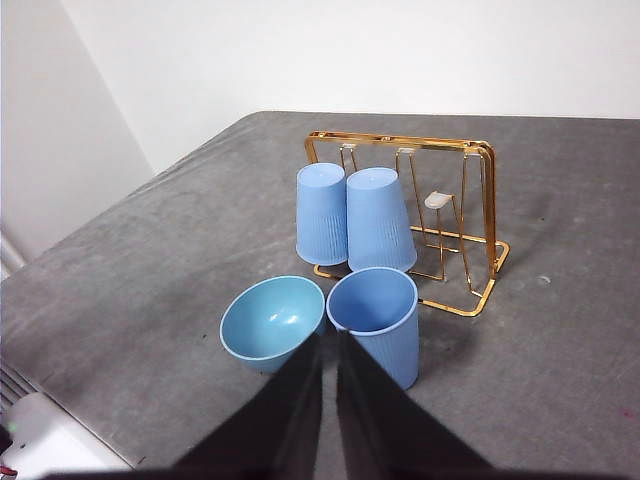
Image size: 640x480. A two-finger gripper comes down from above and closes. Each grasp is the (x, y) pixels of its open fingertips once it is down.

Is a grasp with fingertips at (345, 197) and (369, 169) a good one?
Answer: No

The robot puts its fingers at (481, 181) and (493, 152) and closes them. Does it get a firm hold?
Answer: No

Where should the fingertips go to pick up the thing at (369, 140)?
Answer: [[384, 170], [398, 154]]

